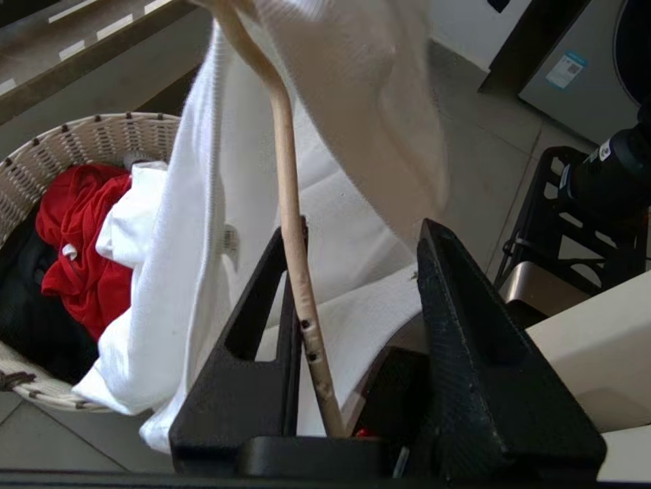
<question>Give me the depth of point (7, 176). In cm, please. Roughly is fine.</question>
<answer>52cm</answer>
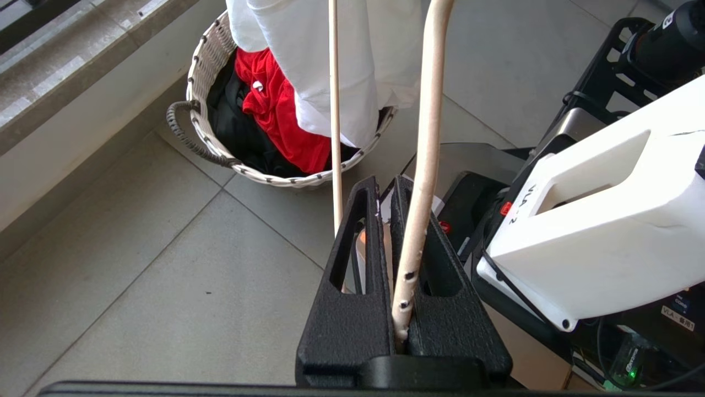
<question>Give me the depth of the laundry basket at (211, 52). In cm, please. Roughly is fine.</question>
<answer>64cm</answer>
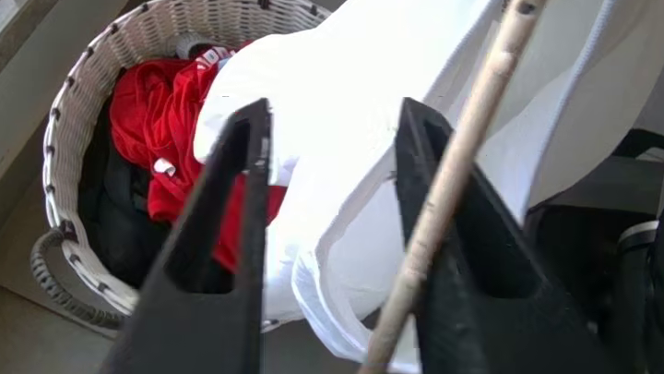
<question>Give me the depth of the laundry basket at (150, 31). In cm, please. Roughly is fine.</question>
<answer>67cm</answer>
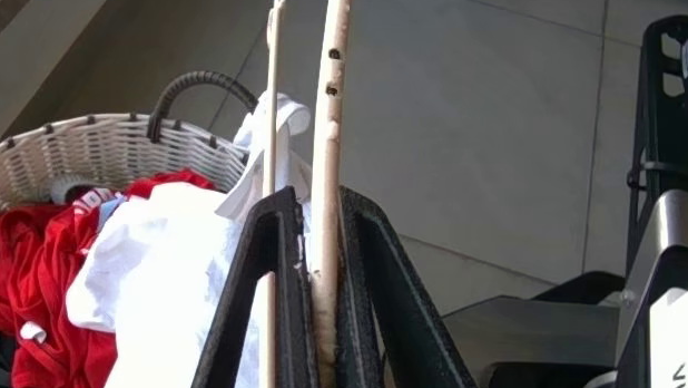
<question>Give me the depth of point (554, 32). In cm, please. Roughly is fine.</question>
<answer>143cm</answer>
